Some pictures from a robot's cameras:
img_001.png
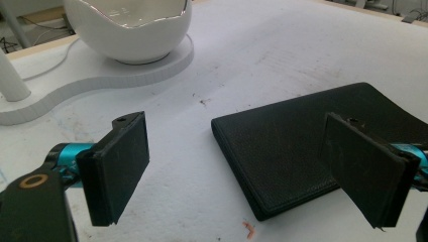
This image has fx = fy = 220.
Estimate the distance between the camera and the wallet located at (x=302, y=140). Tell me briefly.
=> Close to 186 mm.
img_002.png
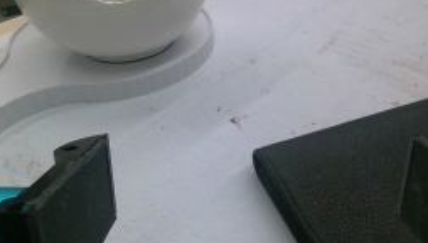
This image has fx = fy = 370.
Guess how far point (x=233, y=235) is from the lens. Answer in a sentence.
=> It's about 176 mm away.
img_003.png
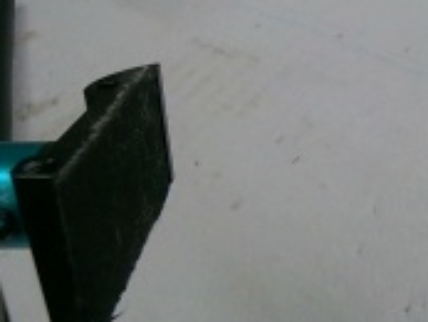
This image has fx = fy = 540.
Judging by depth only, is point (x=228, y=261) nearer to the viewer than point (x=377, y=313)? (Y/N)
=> N.
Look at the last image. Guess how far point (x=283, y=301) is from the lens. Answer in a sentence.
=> The camera is 188 mm from point (x=283, y=301).
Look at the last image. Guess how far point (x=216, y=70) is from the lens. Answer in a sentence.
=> It's about 284 mm away.
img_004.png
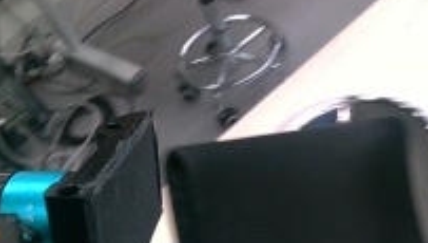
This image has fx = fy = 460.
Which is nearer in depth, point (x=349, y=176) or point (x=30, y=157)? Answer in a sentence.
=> That's point (x=349, y=176).
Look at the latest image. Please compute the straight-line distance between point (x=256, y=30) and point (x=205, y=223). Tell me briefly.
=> Best guess: 1447 mm.
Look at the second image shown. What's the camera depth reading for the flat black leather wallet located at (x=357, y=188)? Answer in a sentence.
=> That's 176 mm.
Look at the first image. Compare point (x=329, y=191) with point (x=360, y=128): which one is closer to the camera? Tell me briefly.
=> Looks like point (x=360, y=128).
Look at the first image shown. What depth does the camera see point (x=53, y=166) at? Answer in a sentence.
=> It's 71 mm away.
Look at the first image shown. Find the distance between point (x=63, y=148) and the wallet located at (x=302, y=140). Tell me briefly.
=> About 169 mm.
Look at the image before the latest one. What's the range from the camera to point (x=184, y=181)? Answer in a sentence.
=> Its depth is about 237 mm.
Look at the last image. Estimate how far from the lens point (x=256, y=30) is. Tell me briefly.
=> About 1581 mm.
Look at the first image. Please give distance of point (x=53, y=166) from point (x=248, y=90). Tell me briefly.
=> Around 220 mm.
